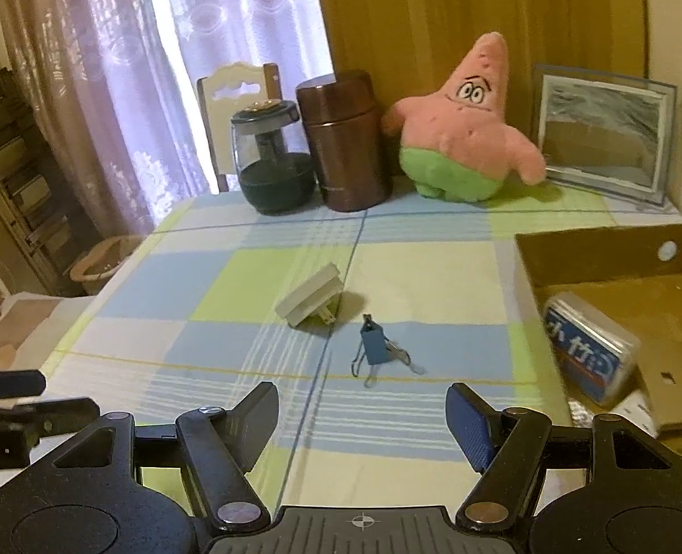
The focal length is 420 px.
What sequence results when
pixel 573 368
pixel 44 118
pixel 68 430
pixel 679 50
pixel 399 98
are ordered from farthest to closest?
1. pixel 44 118
2. pixel 399 98
3. pixel 679 50
4. pixel 573 368
5. pixel 68 430

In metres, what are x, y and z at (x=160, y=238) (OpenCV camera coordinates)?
(-0.306, -0.066, 0.671)

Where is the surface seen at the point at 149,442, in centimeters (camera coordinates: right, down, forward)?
(-4.3, 3.6, 8.1)

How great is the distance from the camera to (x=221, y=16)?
1303 millimetres

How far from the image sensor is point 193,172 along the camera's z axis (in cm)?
167.6

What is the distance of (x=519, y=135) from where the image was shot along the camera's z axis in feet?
1.640

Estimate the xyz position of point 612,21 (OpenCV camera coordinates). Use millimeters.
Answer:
(396, -387, 445)

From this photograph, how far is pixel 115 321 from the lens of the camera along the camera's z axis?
0.499 meters

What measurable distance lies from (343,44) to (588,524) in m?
0.651

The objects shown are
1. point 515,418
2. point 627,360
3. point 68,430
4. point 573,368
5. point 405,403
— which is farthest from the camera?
point 405,403

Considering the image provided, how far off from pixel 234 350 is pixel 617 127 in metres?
0.564

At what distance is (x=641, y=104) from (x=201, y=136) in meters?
1.529

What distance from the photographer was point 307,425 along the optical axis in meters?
0.328

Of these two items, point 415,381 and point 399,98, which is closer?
point 415,381

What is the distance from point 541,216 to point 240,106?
1.083 meters

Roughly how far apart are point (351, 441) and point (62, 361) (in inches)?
15.51

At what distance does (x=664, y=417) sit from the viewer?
0.725 ft

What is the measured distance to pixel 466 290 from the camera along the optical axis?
0.421 m

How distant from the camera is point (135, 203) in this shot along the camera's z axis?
6.047 ft

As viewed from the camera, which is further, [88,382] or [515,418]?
[88,382]

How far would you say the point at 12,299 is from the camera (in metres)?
1.264

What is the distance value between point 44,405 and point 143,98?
67.33 inches
